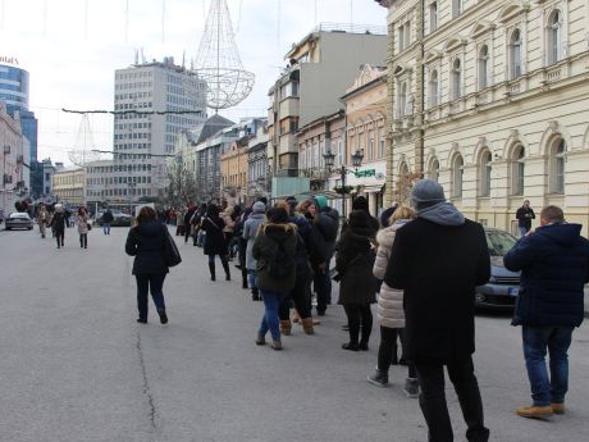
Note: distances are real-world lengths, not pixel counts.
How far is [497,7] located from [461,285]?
28481mm

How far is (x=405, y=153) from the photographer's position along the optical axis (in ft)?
135

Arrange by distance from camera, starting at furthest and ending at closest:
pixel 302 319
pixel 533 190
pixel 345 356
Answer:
pixel 533 190 > pixel 302 319 > pixel 345 356

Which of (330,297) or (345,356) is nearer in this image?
(345,356)

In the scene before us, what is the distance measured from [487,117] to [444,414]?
2856 cm

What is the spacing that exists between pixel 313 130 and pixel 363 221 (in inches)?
2104

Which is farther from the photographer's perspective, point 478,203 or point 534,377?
point 478,203

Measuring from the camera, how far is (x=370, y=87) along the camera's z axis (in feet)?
156

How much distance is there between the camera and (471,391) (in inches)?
185

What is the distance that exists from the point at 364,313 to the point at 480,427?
12.5ft

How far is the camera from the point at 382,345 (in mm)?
6796

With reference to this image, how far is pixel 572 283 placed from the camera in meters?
5.61

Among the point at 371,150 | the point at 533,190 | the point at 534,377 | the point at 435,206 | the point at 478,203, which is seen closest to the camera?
the point at 435,206

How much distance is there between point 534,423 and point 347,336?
163 inches

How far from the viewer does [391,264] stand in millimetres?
4620

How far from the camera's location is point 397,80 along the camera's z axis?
42.3 m

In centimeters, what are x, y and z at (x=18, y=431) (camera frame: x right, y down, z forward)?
(-194, 148, 517)

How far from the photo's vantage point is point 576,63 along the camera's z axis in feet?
81.2

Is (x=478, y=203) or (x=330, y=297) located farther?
(x=478, y=203)

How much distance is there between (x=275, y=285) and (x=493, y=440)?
3.87m

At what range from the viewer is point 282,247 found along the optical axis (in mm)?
8625

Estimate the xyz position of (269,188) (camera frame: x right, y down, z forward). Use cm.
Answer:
(-251, -325, 7427)

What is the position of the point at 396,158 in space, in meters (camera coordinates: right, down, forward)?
(6.01, -3.69, 42.73)
